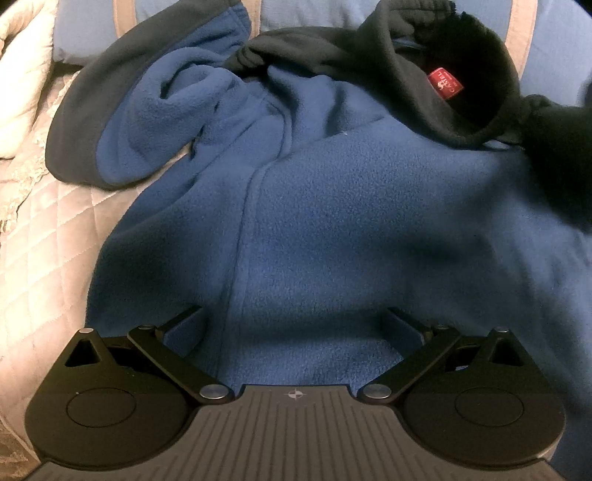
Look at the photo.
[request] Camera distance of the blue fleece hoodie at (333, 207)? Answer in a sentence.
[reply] From the viewpoint of this photo, the blue fleece hoodie at (333, 207) is 5.7 in away.
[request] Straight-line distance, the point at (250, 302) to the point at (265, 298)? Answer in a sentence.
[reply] The actual distance between the point at (250, 302) and the point at (265, 298) is close to 0.3 in.
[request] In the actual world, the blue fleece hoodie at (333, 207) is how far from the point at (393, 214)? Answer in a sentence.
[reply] The distance of the blue fleece hoodie at (333, 207) from the point at (393, 214) is about 1.3 in.
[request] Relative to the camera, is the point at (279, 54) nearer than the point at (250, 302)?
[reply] No.
